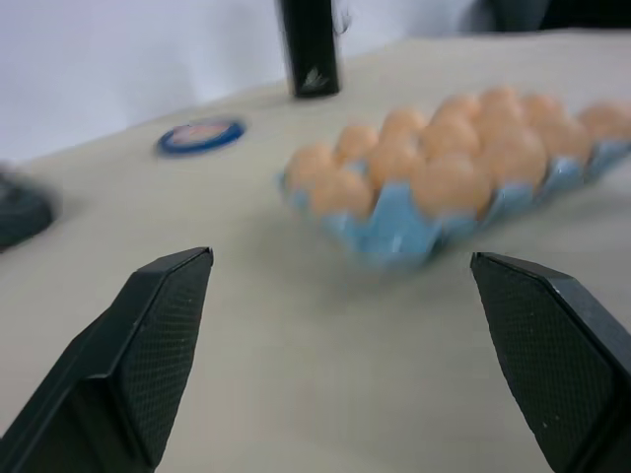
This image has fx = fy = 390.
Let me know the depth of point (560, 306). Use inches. ~2.7 inches
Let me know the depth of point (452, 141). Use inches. ~9.6 inches
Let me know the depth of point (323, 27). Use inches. ~21.8 inches
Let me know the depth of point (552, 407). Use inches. ~2.7 inches
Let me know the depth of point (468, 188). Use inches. ~8.3 inches
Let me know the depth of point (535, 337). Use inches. ~3.0 inches
